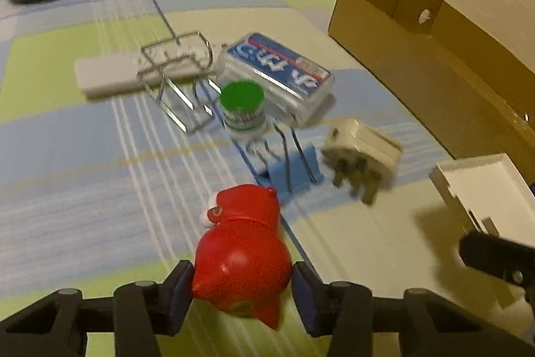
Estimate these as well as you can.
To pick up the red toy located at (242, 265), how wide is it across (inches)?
I'd estimate 1.6 in.
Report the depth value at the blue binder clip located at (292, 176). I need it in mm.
About 218 mm.
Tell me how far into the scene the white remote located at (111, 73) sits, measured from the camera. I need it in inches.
10.0 in, roughly.
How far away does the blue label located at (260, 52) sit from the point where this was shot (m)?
That's 0.263 m.
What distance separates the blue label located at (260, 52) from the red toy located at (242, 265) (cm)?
Roughly 18.6 cm.
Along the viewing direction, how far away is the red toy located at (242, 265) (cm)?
It's about 13.4 cm away.
